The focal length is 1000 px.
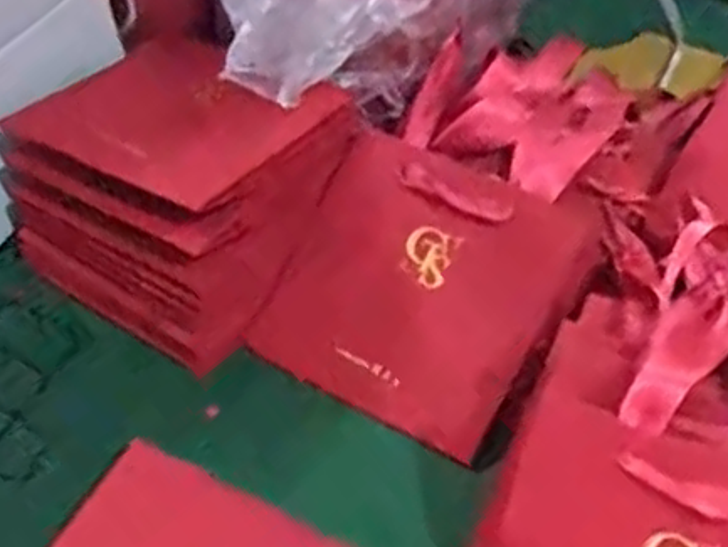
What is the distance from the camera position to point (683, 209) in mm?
510

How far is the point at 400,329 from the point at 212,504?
0.441 ft

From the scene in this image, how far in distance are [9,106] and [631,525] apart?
386 millimetres

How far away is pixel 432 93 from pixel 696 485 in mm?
266

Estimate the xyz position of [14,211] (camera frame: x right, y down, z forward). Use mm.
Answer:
(-201, -36, 572)

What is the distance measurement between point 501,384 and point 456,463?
0.150 feet

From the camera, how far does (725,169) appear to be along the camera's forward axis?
0.524 metres

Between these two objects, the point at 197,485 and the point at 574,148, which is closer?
the point at 197,485

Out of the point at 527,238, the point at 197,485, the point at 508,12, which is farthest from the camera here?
the point at 508,12

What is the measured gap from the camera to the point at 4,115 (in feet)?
1.789

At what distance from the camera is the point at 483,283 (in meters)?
0.516

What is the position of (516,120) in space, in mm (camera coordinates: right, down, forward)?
(82, -82, 533)

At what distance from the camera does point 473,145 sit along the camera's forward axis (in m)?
0.530

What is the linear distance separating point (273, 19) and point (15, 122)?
7.21 inches

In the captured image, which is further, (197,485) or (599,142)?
(599,142)

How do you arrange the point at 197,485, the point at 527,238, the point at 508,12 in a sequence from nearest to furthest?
the point at 197,485 < the point at 527,238 < the point at 508,12

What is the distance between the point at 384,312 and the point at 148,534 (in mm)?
164

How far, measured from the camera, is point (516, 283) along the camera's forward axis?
512 mm

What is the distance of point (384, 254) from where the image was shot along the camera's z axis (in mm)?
529

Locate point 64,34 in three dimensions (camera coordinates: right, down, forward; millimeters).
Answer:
(-166, -132, 552)

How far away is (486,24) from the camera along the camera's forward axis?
2.097ft

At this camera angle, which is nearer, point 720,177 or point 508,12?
point 720,177

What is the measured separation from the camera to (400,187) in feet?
1.739
